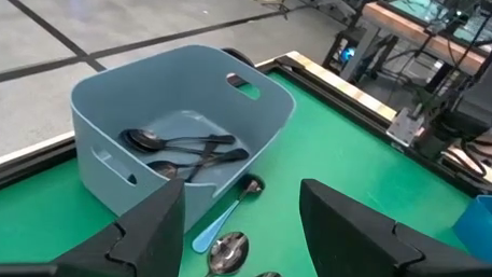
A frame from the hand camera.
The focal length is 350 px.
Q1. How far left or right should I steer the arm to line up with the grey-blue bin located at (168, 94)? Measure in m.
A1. Left: 0.076 m.

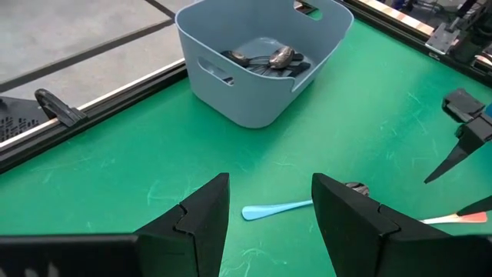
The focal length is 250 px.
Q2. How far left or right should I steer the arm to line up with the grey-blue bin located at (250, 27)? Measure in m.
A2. Left: 0.009 m.

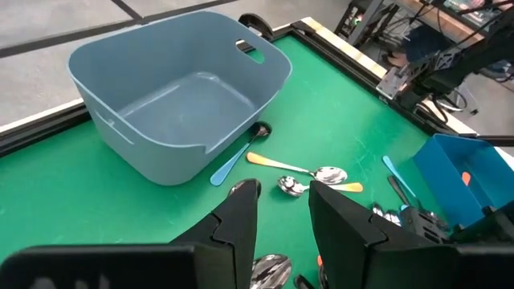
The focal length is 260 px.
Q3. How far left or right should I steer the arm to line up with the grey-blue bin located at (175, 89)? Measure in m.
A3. Left: 0.156 m.

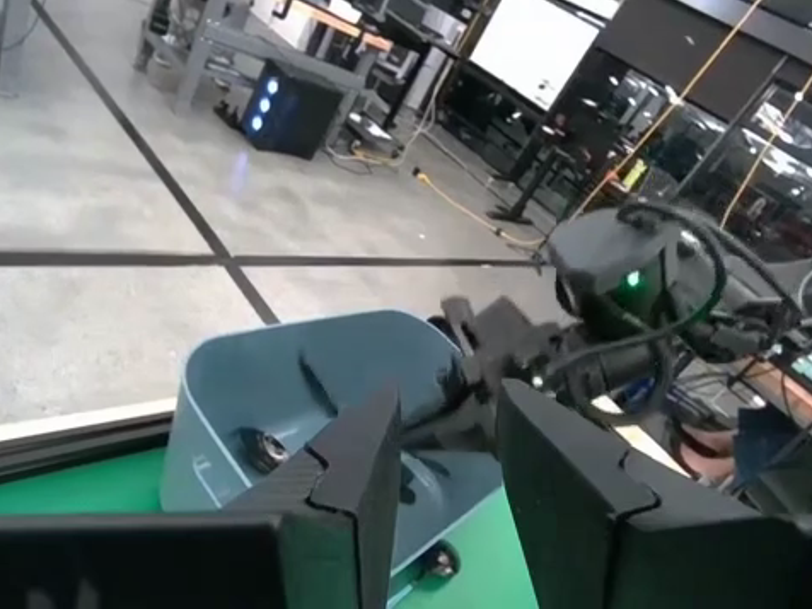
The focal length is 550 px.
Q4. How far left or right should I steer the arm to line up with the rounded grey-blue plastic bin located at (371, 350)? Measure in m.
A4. Left: 0.037 m.

